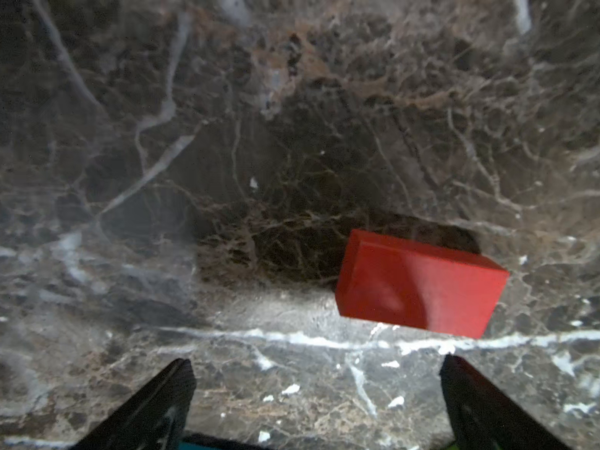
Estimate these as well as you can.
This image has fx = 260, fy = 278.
Prompt: Sideways, where's the red block at (407, 282) compared to the fingertips?
Response: About 3.4 centimeters to the right.

Prompt: How far forward along the approach axis does the red block at (407, 282) sit relative to the gripper's fingertips?
Response: 1.2 centimeters along the approach axis.

Prompt: how far is the red block at (407, 282) off the gripper line vertically in the hand cam
Response: I'd say 2.8 centimeters up.

